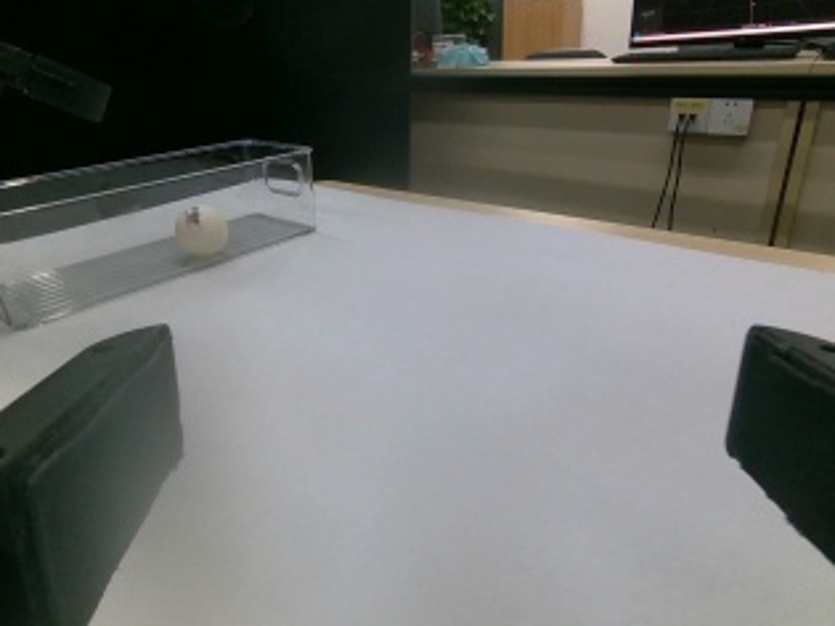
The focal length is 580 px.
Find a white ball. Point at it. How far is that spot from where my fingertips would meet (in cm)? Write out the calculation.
Where the fingertips would meet: at (445, 340), depth ≈ 11.2 cm
White ball: at (200, 226), depth ≈ 42.3 cm
Forward = object depth − fingertip depth = 42.3 − 11.2 = 31.1 cm
Right of the fingertips ≈ -15.5 cm
Down from the fingertips ≈ -6.6 cm
Total distance = √(forward² + right² + down²) = √(31.1² + (-15.5)² + (-6.6)²) = 35.4 cm
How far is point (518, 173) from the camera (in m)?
1.778
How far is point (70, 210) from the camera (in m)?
0.350
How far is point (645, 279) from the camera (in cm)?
37.9
